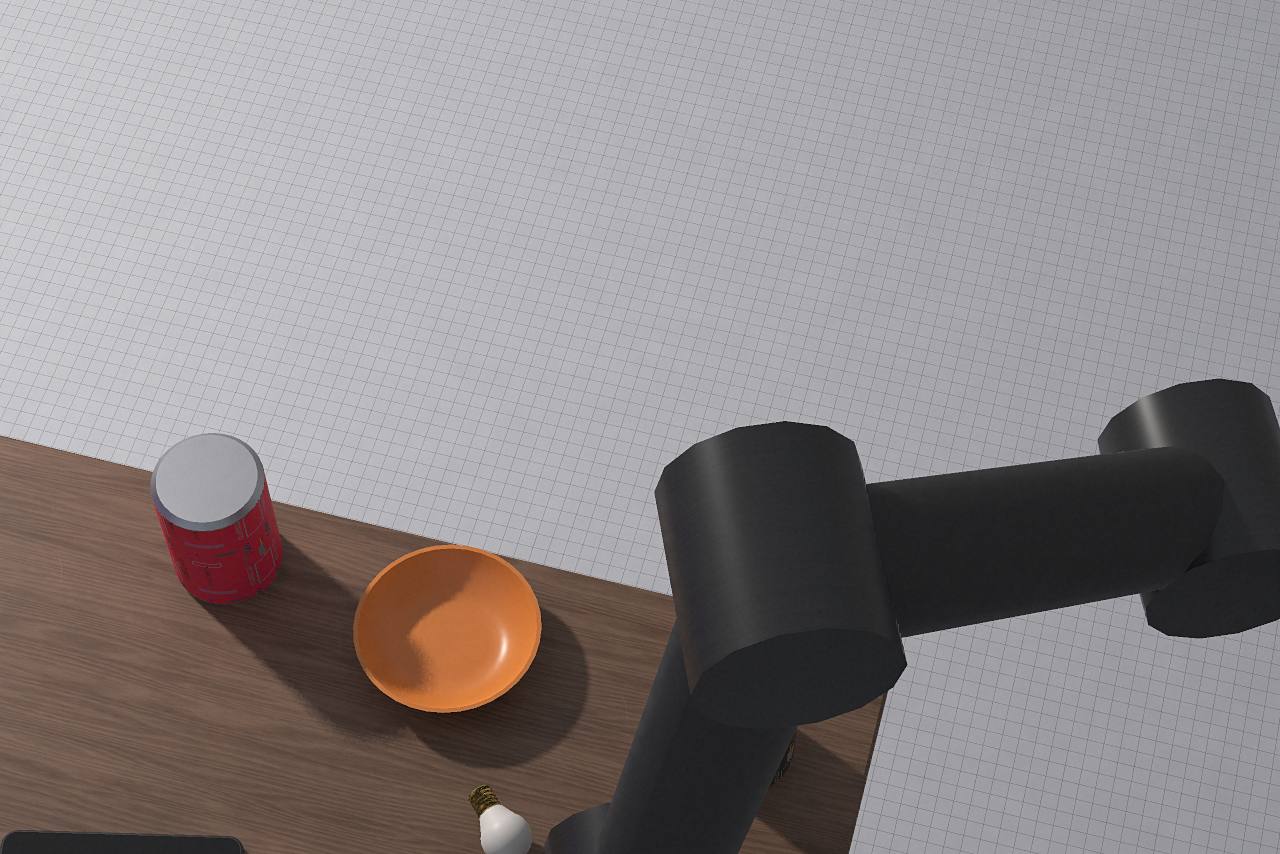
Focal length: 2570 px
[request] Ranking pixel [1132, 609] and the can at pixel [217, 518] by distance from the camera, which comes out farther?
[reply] Pixel [1132, 609] sits farther back.
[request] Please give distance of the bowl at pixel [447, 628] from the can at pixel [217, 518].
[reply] Best guess: 0.18 m.
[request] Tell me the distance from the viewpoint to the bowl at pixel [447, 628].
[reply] Close to 1.73 m.
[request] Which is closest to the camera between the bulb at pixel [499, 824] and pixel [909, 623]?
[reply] Pixel [909, 623] is closest.
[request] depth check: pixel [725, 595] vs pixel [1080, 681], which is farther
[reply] pixel [1080, 681]
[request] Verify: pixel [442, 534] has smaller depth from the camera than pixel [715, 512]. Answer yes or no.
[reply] No.
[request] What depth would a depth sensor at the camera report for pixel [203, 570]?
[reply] Estimated at 1.70 m.
